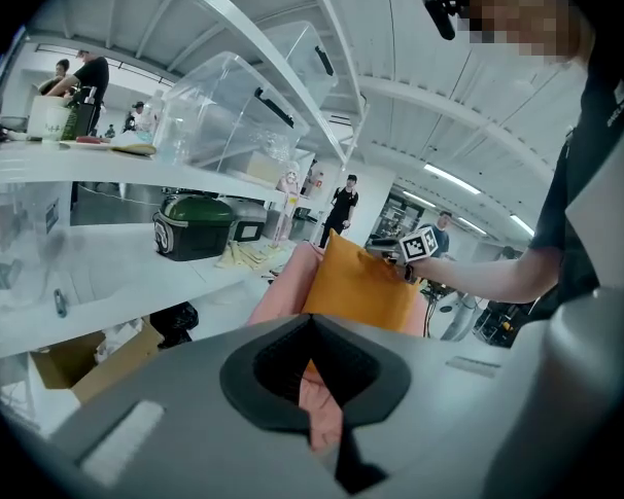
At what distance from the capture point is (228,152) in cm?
35.2

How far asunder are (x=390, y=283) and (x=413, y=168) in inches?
164.36

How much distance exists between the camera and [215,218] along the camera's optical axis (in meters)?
0.600

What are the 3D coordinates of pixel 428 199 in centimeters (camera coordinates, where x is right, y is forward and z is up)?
(377.5, 416.1, 157.0)

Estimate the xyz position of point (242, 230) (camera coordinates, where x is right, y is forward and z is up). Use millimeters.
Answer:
(-428, 900, 111)

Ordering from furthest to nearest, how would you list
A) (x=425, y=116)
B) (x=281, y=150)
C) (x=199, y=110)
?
1. (x=425, y=116)
2. (x=281, y=150)
3. (x=199, y=110)

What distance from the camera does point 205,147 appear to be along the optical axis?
29.2 cm

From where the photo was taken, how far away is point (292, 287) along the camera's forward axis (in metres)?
0.579

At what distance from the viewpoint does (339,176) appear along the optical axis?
1196 millimetres

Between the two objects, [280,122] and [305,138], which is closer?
[280,122]

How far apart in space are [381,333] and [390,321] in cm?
47.0

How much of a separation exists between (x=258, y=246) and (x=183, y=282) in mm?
562

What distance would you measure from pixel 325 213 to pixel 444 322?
3.151 m

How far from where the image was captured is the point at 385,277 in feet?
1.581

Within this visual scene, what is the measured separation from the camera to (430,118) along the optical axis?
1.497 m

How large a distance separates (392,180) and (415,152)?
4.801 feet

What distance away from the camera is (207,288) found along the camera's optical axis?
0.524m

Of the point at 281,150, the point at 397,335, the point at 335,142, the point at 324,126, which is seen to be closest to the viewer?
the point at 397,335

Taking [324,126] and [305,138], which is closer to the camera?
[324,126]

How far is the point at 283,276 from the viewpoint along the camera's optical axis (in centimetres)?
57.8

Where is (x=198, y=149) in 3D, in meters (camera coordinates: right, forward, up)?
(-0.278, 0.281, 0.239)

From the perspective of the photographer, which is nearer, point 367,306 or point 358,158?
point 367,306

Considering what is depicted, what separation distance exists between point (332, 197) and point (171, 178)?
1.151 m
